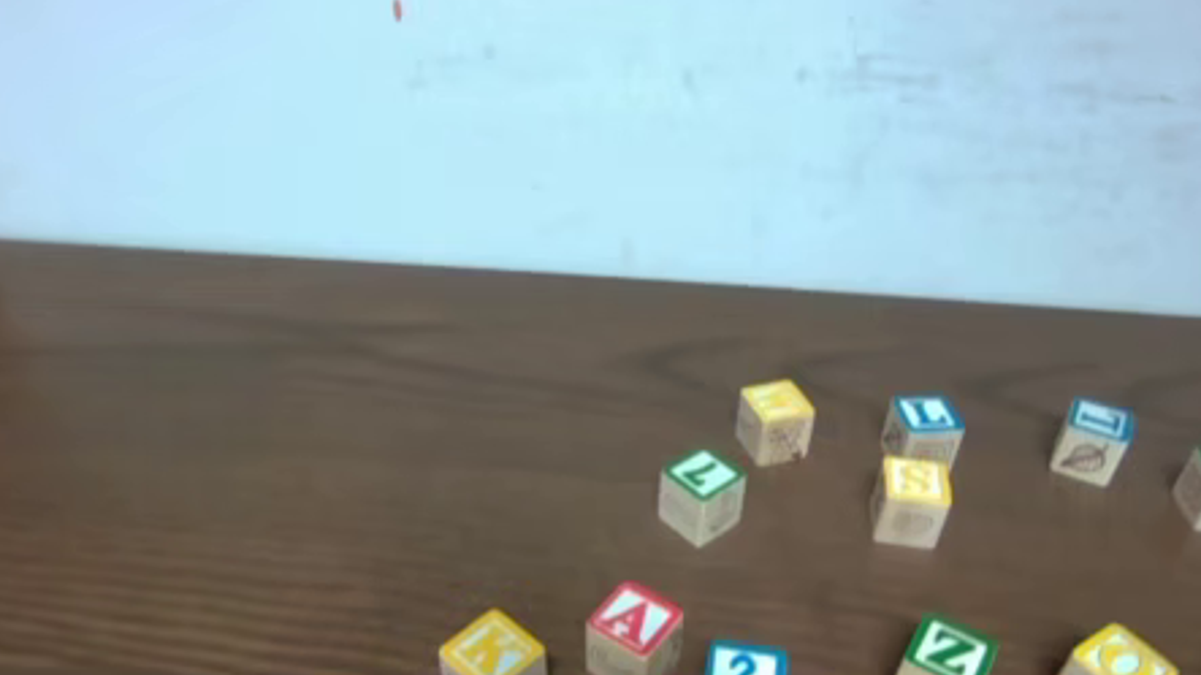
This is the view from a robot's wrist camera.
(1) Coming at the yellow cube @ (776, 416) from the same side as the yellow block @ (1115, 651): is that the right or left in the camera image?
Solution: right
(2) In a left-to-right scan of the image, is the yellow block @ (1115, 651) met after or before the midpoint?
Solution: after
(3) Placing a thin print of this photo face down on a lightbox and looking down through the paper, which side would the green block @ (952, 649) appear on: left or right?
Solution: left
